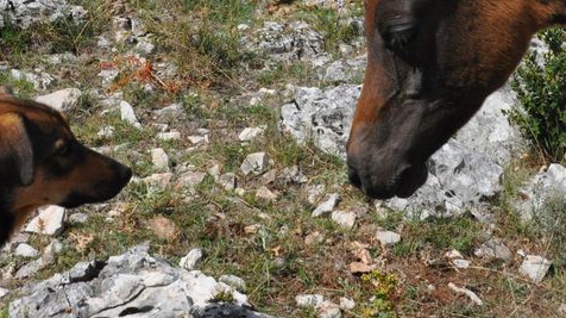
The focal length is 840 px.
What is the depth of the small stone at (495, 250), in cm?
443.8
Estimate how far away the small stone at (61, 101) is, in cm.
576.6
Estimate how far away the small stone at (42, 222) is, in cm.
459.4
